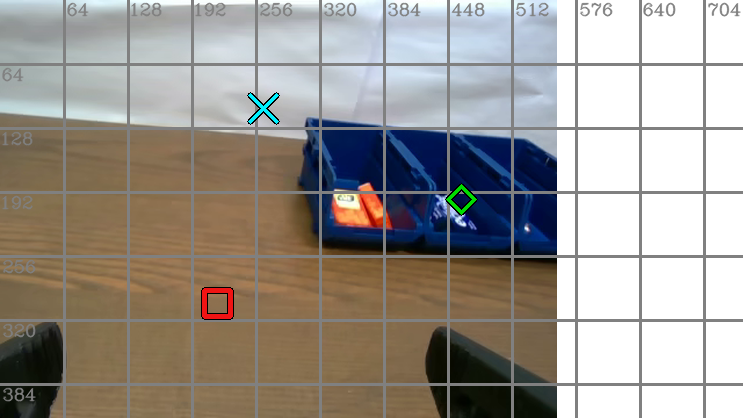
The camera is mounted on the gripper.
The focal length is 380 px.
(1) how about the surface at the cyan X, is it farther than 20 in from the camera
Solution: Yep
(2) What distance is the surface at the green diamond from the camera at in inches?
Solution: Depth: 19.3 in.
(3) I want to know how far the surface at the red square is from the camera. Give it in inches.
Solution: Close to 12.4 in.
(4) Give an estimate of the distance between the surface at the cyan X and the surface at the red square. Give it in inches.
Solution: Approximately 15.1 in.
